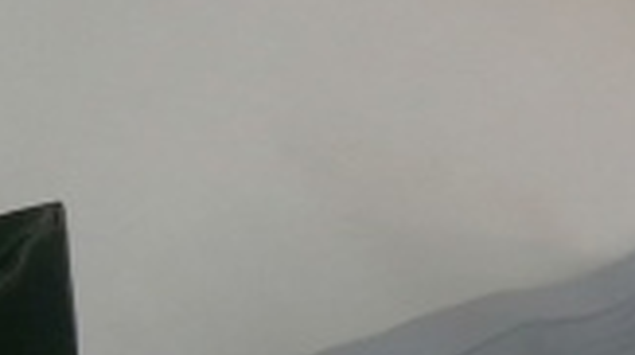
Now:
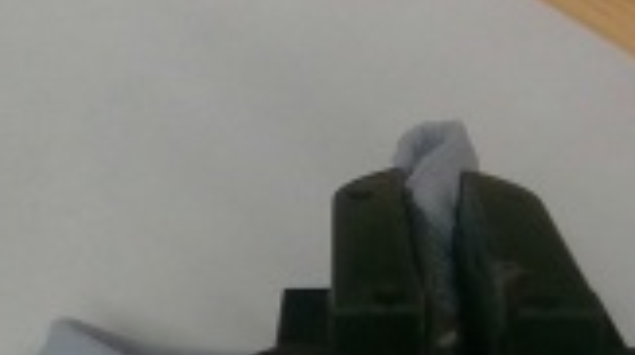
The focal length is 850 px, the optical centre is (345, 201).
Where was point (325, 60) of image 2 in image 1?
out of view
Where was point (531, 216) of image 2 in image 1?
on the gripper
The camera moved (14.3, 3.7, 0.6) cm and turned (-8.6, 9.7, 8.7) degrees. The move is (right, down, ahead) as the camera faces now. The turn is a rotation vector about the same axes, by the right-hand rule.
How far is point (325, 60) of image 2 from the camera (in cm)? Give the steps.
Same point in image 1: out of view, so can't triangulate
Estimated depth ~ 22.1 cm
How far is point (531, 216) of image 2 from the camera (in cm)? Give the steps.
Same point in image 1: it moves with the camera, so can't triangulate
Estimated depth ~ 9.7 cm
